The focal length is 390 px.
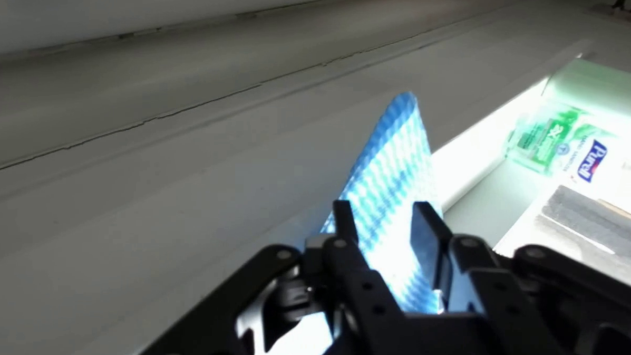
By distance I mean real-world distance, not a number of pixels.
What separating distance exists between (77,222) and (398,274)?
7.56 inches

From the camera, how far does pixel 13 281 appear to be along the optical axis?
183 mm

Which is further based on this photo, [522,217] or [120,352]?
[522,217]

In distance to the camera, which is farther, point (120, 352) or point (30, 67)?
point (30, 67)

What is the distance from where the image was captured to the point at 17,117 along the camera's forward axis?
24.7cm

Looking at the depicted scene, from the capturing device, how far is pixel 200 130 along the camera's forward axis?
0.30m

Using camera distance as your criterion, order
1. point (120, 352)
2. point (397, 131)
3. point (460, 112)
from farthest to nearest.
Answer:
point (460, 112), point (397, 131), point (120, 352)

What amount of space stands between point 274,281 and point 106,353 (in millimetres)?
90

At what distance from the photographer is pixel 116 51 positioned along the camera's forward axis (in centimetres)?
31.7

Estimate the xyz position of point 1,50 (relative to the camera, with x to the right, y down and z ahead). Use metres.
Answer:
(-0.222, -0.090, 0.274)

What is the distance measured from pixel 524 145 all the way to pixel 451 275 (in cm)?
33.8

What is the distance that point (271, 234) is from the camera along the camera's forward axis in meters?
0.20

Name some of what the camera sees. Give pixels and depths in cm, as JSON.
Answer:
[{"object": "towel", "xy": [395, 147], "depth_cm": 20.9}]

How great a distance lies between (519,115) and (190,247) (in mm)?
356

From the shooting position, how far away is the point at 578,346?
0.11m

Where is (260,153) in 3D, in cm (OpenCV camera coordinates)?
(-4.1, -1.8, 28.4)

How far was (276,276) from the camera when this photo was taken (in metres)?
0.11

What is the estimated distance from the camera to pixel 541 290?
0.11 m
